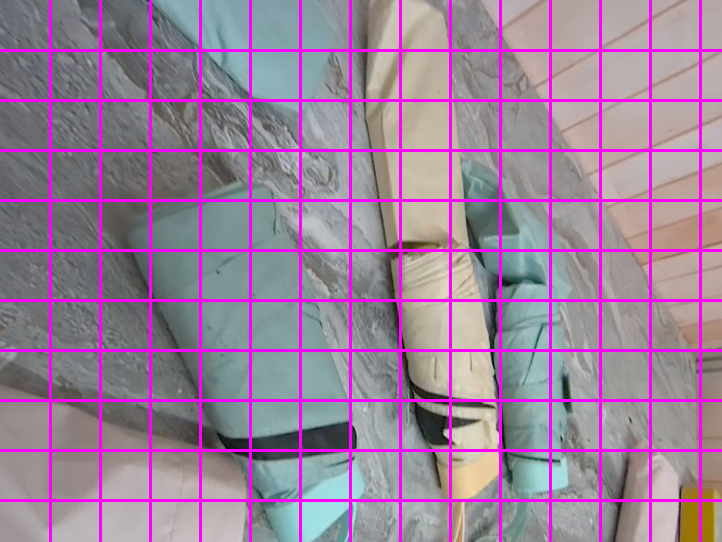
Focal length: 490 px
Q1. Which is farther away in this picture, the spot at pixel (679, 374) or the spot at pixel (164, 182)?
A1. spot at pixel (679, 374)

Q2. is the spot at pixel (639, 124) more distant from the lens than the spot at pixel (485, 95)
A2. yes

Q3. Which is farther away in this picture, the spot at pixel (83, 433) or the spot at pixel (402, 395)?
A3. spot at pixel (402, 395)

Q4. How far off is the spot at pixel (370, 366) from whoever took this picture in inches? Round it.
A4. 12

